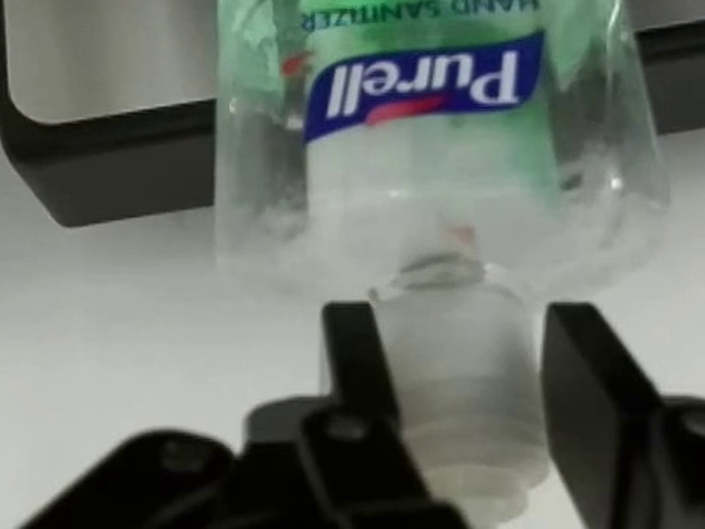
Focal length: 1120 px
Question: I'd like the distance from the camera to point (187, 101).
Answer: ~32.5 cm

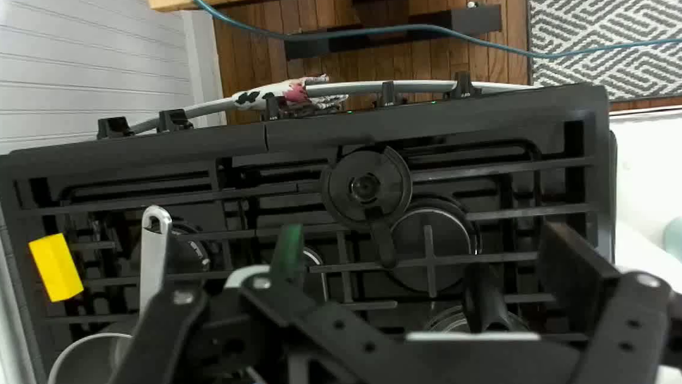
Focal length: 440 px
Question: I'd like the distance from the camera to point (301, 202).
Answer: ~53.1 cm

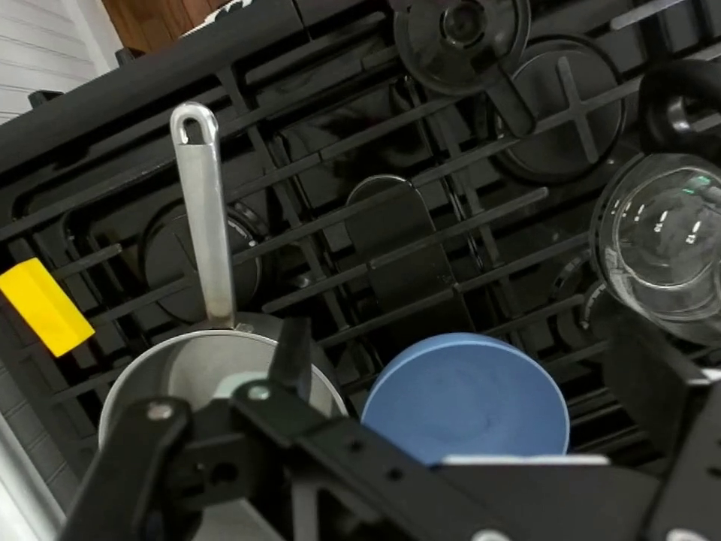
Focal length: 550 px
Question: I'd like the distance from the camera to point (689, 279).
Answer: ~39.3 cm

